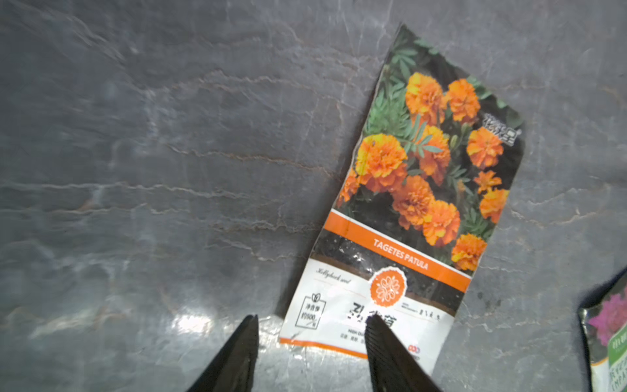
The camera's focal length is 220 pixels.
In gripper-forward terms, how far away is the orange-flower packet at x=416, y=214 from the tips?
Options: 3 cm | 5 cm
5 cm
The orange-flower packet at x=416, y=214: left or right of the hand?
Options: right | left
right
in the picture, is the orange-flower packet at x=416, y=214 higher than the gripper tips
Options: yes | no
yes
